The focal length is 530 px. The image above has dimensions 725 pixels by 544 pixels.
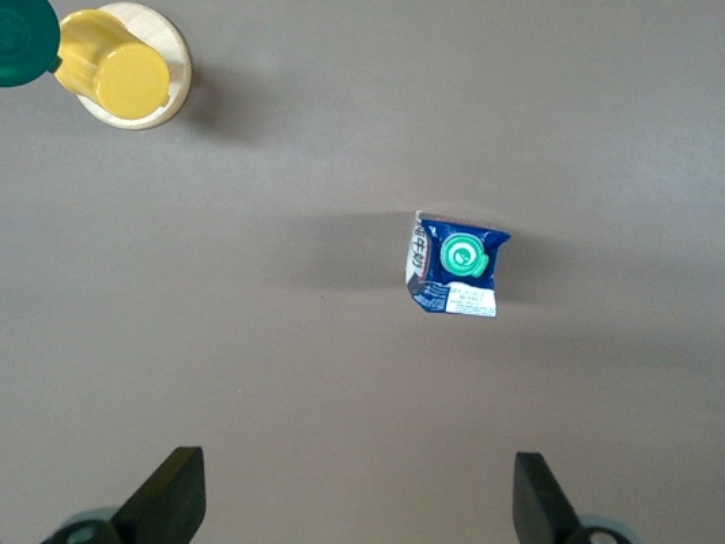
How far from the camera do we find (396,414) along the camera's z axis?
633mm

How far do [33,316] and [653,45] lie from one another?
2.542 ft

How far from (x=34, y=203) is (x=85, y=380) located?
0.713 ft

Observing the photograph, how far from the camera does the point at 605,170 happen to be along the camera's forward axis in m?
0.574

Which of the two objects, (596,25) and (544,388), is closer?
(596,25)

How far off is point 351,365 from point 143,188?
0.315 m

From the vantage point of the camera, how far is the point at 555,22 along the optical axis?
1.829 ft

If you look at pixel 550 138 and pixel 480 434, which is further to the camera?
pixel 480 434

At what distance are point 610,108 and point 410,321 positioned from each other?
12.83 inches

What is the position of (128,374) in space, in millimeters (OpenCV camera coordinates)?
(-283, 125, 653)

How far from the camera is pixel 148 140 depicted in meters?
0.610

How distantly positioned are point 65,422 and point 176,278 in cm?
23.6

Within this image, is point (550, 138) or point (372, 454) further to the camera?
point (372, 454)

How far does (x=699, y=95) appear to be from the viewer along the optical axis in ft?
1.821

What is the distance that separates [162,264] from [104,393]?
0.181 meters

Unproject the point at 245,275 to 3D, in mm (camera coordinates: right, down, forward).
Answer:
(-135, 4, 624)

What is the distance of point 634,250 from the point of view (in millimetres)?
584

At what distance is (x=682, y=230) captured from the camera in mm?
576

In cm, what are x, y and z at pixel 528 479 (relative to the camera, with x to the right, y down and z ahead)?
(4.3, 5.3, 13.1)

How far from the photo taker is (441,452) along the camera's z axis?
635 mm

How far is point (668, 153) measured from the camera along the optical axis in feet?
1.857
